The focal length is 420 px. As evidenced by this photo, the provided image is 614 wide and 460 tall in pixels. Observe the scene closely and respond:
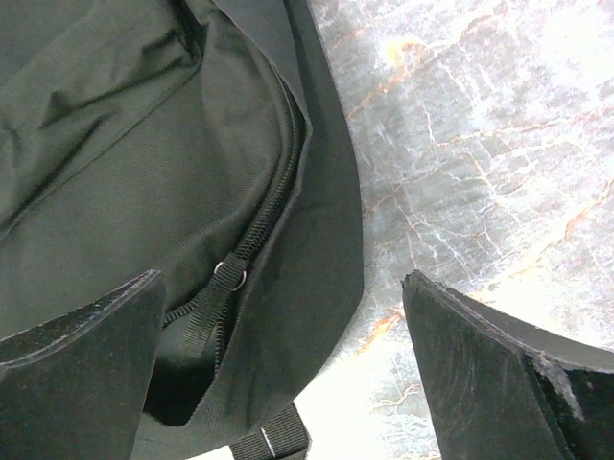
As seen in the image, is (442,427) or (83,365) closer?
(83,365)

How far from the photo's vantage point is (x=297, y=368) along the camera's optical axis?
23.2 centimetres

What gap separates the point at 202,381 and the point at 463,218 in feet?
0.533

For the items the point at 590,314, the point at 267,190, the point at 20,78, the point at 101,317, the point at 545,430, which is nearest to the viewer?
the point at 545,430

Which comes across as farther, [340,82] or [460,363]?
[340,82]

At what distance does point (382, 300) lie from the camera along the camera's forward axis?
0.790 feet

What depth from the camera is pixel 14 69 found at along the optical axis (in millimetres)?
273

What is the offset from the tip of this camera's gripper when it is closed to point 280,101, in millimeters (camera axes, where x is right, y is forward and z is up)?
(-3, 33, 74)

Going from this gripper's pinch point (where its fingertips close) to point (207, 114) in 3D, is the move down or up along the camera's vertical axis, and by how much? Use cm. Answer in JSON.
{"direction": "up", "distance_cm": 7.7}

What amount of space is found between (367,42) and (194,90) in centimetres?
10.8

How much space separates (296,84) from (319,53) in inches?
2.21

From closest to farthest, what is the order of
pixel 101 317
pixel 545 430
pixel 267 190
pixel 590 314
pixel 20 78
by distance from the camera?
pixel 545 430, pixel 101 317, pixel 267 190, pixel 590 314, pixel 20 78

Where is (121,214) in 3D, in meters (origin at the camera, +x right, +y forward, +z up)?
(-0.114, 0.249, 0.010)

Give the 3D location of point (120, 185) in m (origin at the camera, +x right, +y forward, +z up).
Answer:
(-0.116, 0.251, 0.028)

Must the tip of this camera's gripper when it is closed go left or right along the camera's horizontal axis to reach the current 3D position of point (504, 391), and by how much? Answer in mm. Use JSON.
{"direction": "right", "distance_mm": 47}

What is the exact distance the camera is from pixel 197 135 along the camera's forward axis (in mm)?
233

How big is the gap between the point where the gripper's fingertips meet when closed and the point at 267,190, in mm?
42

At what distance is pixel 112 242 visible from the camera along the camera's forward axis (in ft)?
0.817

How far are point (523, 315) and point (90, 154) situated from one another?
0.269 m

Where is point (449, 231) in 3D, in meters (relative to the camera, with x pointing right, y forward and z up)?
(0.078, 0.231, -0.001)

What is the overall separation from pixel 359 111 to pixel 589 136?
11.9 cm

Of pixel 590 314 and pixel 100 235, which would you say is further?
pixel 100 235

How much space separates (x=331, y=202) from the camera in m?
0.218

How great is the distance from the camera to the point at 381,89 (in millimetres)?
247

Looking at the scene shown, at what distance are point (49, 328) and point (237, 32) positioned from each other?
16.7cm

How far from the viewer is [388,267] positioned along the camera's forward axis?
24.1 cm

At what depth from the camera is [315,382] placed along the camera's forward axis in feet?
0.825
